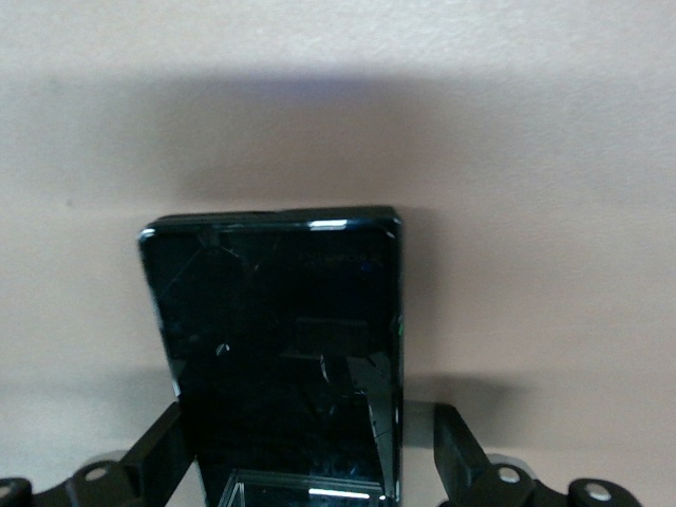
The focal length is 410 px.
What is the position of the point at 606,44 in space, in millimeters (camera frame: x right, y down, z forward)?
(60, -48, 91)

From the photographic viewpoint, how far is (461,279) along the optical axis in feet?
0.389

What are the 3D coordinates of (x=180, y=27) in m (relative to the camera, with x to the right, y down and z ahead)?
(-0.037, -0.053, 0.093)

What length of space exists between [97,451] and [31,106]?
0.127m

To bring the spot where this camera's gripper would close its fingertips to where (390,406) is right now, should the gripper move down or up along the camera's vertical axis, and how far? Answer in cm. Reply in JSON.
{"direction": "up", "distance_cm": 1.8}

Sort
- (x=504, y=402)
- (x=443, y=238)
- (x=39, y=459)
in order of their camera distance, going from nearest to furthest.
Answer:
(x=443, y=238)
(x=504, y=402)
(x=39, y=459)

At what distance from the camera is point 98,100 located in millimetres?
101

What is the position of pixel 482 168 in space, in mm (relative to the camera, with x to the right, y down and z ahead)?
(36, -23, 104)

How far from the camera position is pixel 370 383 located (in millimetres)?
120

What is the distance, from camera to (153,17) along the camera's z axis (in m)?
0.092

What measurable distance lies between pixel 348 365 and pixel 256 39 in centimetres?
8.8

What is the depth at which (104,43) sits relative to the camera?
3.74 inches

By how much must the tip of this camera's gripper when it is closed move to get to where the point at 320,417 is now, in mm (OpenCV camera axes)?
(4, -12, -37)

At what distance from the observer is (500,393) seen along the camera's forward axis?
13.6cm

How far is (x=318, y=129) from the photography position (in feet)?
0.335

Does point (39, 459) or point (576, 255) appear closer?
point (576, 255)

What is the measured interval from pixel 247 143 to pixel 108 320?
0.075 m

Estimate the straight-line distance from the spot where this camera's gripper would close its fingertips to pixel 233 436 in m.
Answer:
0.039

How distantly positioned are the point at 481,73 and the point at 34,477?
21.8 cm

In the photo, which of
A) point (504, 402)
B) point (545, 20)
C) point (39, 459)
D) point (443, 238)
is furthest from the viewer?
point (39, 459)

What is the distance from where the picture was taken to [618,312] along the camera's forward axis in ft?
0.398

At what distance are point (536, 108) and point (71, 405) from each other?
0.176 metres

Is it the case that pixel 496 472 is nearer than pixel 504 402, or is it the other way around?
pixel 496 472

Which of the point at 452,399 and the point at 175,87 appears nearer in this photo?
the point at 175,87

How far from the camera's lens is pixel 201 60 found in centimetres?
9.6

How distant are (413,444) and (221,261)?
0.097 metres

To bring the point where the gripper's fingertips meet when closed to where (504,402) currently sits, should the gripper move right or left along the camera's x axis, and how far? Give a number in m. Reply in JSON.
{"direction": "right", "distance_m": 0.066}
